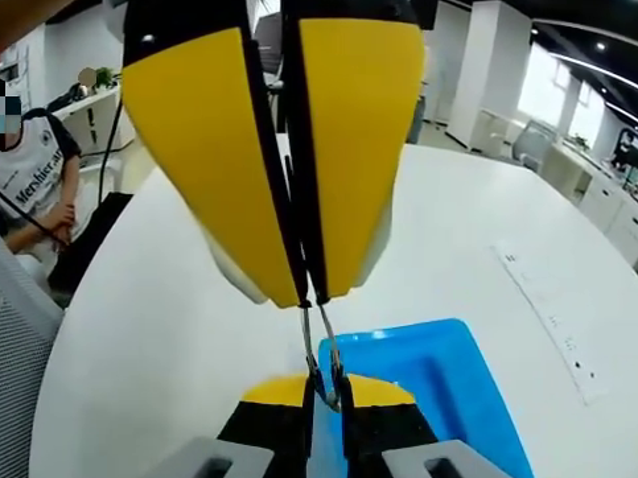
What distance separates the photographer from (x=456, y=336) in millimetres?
198

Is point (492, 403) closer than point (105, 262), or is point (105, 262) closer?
point (492, 403)

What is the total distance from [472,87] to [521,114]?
1.050 metres

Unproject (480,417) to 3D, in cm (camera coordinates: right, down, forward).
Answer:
(12.0, 13.4, 15.2)

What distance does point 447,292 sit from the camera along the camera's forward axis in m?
0.295

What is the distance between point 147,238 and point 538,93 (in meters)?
5.247

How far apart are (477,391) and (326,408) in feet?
0.384

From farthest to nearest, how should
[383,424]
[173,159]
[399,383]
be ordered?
[399,383] → [383,424] → [173,159]

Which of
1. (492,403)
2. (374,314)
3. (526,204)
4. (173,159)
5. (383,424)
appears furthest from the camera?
(526,204)

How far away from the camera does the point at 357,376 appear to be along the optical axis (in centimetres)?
9.6

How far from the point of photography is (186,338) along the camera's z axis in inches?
8.67

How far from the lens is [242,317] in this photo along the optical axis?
248 millimetres

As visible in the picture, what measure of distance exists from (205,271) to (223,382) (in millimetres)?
132

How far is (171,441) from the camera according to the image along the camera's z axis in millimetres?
145

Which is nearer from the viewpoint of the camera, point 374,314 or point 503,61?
point 374,314

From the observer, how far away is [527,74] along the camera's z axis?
2885 millimetres

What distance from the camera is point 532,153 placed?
6.772 feet

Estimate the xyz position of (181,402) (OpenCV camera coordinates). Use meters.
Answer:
(-0.110, 0.126, 0.173)

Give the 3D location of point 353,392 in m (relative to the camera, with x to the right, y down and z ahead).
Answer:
(0.011, 0.053, 0.086)

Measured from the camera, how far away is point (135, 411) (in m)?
0.155

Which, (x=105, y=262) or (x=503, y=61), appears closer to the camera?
(x=105, y=262)

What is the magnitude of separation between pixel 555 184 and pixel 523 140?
22.46 inches

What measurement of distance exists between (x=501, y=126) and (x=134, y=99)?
13.233 ft
